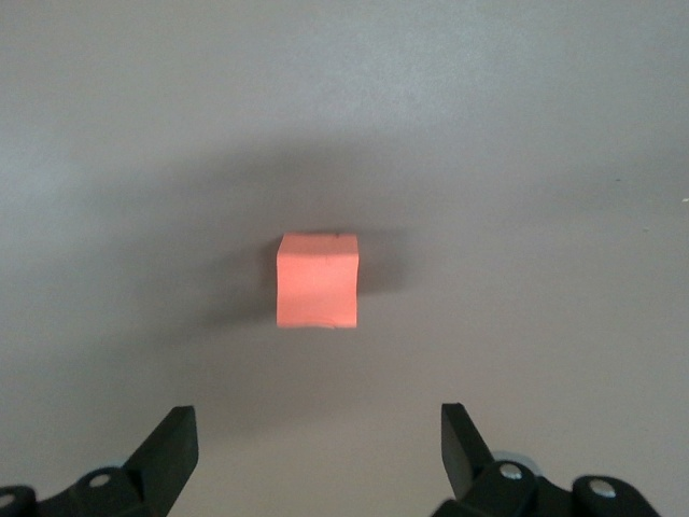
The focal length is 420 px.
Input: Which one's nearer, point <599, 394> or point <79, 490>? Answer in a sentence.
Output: Of the two, point <599, 394> and point <79, 490>, the one nearest the camera is point <79, 490>.
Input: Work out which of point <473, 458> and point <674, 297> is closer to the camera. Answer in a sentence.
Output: In the depth comparison of point <473, 458> and point <674, 297>, the closer one is point <473, 458>.
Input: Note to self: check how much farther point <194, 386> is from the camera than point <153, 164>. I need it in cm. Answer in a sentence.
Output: With point <153, 164> set to zero depth, point <194, 386> sits at 7.1 centimetres.
